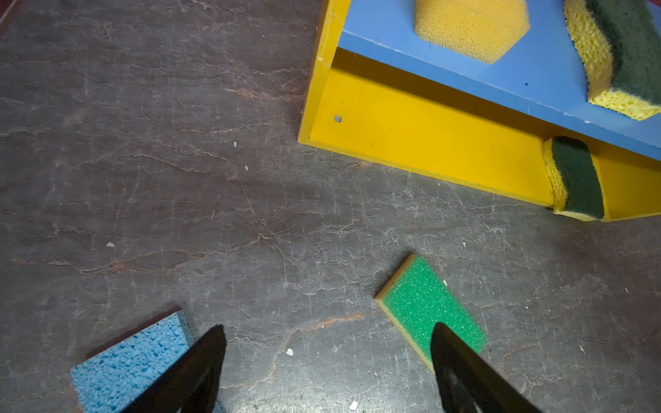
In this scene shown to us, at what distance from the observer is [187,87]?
10.34 inches

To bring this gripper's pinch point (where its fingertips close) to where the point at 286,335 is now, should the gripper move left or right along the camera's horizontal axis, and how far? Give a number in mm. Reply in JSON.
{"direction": "left", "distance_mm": 41}

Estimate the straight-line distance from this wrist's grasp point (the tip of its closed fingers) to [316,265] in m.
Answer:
0.156

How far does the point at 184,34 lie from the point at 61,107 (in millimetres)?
144

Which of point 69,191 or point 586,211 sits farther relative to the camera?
point 586,211

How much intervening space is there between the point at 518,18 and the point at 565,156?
0.295 meters

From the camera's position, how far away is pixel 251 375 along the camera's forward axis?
0.698 feet

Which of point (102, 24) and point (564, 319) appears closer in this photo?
point (102, 24)

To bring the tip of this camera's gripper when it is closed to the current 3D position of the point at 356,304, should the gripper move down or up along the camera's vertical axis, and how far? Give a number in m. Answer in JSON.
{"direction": "down", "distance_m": 0.050}

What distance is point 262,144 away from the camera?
26.8 cm

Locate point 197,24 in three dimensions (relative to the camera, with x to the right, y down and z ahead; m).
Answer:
(-0.160, -0.206, 0.284)

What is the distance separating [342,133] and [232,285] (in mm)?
199

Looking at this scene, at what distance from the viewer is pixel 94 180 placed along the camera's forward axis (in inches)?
8.63

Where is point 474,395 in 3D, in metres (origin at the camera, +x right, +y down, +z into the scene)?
(0.044, 0.053, 0.069)

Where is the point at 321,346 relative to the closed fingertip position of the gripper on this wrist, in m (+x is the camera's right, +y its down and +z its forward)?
(-0.007, 0.082, 0.138)

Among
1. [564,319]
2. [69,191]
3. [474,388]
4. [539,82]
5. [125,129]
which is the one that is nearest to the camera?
[474,388]

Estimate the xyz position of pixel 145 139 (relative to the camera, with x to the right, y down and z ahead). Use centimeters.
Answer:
(-18.8, -6.2, 23.9)

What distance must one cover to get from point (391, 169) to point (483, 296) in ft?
0.619

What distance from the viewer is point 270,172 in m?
0.263

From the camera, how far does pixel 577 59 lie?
0.206 metres

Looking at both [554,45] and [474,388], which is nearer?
[474,388]

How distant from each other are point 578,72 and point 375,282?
25.8 centimetres

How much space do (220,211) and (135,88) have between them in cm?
15.6

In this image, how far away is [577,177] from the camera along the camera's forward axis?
0.334m

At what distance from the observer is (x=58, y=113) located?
225mm

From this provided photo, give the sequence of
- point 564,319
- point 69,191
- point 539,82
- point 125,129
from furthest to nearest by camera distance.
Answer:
1. point 564,319
2. point 125,129
3. point 69,191
4. point 539,82

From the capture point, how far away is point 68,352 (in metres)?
0.186
